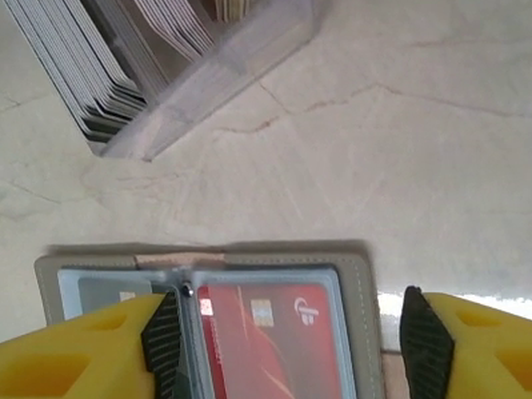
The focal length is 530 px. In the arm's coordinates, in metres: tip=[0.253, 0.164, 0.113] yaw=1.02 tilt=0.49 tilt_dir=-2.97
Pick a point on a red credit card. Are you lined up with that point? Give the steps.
Red credit card: pixel (268, 331)
Where the gripper would land: (384, 192)
Offset right in the picture: about -0.043 m
Offset up in the picture: about -0.057 m
Picture right, in the arm's axes = (cos(yaw), sin(yaw)) = (cos(1.02), sin(1.02)) = (0.523, 0.852)
Picture up, in the arm's axes = (-sin(yaw), cos(yaw)) = (-0.852, 0.523)
Move = offset right * picture right + offset up * picture up = -0.043 * (0.523, 0.852) + (-0.057) * (-0.852, 0.523) = (0.026, -0.066) m
Target = tip + move = (0.253, 0.164) + (0.026, -0.066) = (0.279, 0.098) m
Length of the move = sqrt(0.026^2 + (-0.066)^2) = 0.071 m
Lined up (within 0.02 m)? 0.071 >= 0.02, so no
